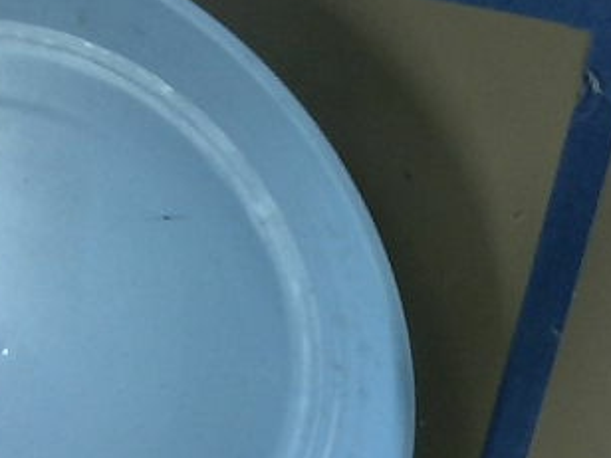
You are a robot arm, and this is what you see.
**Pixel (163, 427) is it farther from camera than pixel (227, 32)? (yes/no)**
Yes

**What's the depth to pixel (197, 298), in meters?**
0.21

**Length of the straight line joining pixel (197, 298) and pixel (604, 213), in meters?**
0.09

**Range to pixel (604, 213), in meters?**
0.19

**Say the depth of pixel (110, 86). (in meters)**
0.20

